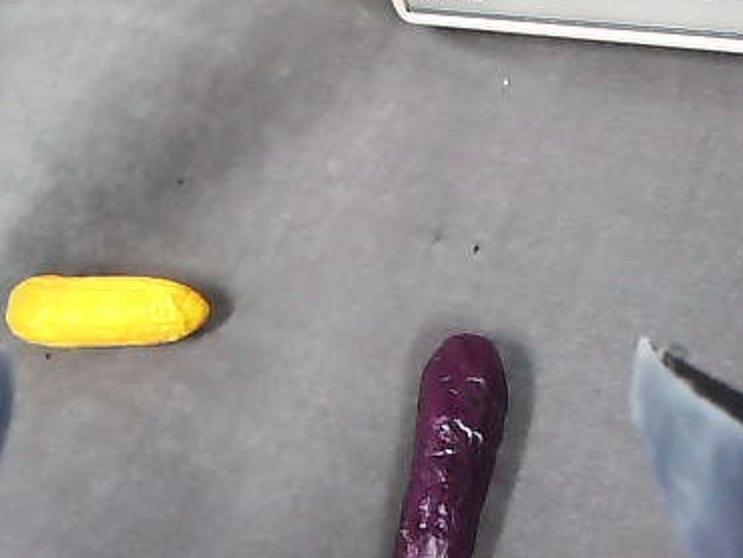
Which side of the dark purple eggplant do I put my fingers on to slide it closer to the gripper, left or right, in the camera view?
right
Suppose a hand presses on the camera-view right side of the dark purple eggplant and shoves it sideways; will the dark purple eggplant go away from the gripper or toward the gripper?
toward the gripper
